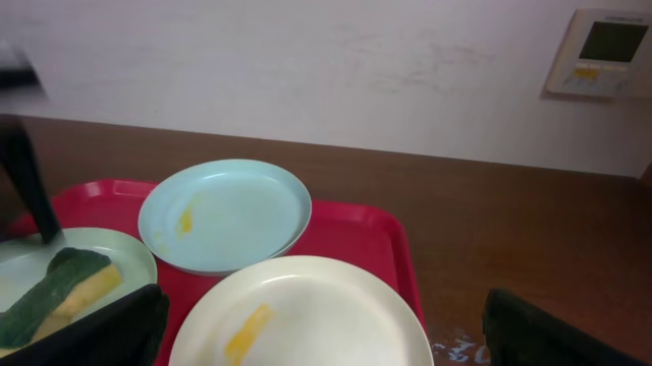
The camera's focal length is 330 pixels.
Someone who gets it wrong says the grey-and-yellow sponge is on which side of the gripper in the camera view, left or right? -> Right.
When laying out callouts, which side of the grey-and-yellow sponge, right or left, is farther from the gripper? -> Left.
